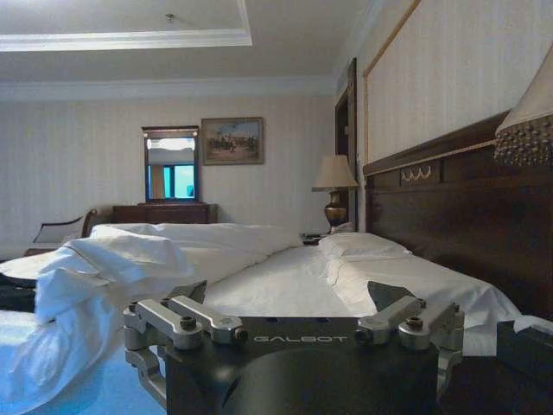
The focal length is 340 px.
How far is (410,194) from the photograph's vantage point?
1.757m

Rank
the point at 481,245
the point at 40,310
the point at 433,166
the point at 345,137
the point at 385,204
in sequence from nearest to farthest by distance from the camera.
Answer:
the point at 40,310 → the point at 481,245 → the point at 433,166 → the point at 385,204 → the point at 345,137

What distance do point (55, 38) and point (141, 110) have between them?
120.0cm

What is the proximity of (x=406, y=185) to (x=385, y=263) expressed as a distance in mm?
663

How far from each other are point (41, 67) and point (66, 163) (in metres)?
1.172

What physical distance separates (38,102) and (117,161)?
1.311 meters

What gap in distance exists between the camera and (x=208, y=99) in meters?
4.369

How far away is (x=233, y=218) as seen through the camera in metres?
4.406

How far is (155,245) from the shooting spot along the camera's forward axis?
1.102 metres

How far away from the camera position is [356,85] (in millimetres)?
3174

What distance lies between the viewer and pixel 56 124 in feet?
14.462

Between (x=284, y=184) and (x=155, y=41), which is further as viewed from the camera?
(x=284, y=184)

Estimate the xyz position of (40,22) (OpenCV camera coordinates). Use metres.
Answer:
(-2.145, -1.728, 3.088)

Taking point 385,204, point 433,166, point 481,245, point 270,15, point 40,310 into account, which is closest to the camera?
point 40,310

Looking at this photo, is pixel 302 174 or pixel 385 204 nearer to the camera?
pixel 385 204

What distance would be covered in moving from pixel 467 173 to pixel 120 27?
3.348 metres

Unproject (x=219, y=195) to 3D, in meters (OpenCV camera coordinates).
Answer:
(-0.703, -0.179, 4.410)

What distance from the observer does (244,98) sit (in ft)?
14.305

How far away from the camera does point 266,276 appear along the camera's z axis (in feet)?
5.317

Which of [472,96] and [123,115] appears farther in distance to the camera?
[123,115]

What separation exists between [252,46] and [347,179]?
1715mm

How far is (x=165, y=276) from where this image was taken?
1.040 meters

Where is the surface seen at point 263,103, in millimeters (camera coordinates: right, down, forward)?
(-118, -1370, 4359)
